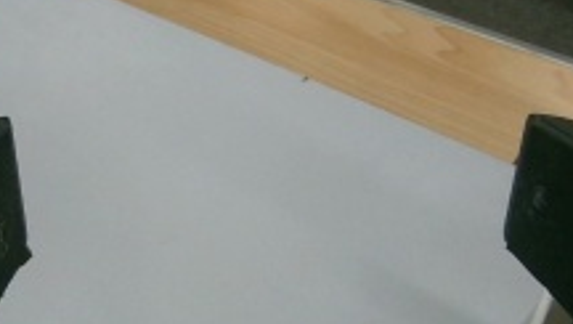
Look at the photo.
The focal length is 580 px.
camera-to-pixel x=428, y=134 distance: 33 centimeters
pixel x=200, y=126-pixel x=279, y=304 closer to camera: Pixel x=279, y=304
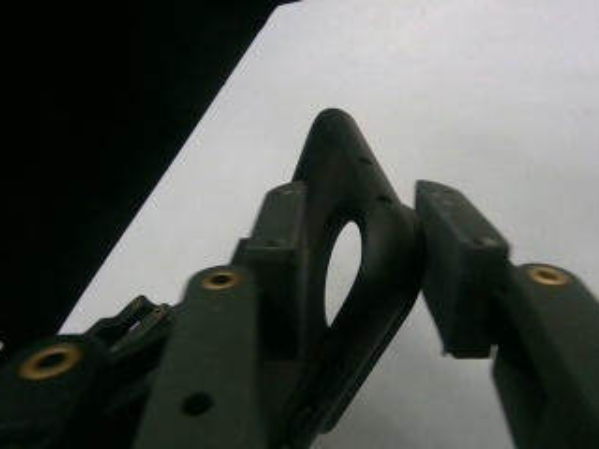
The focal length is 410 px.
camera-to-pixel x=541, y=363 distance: 6 centimeters
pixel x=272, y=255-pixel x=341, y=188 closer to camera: Pixel x=272, y=255
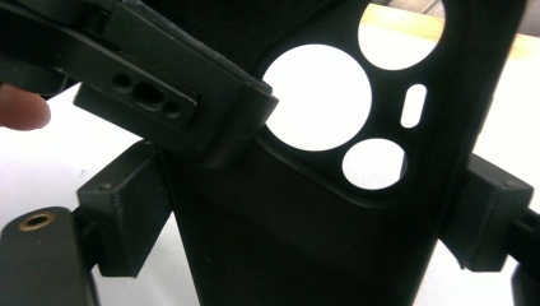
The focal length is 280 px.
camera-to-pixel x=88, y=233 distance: 7 centimeters
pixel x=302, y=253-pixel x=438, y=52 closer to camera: Pixel x=438, y=52
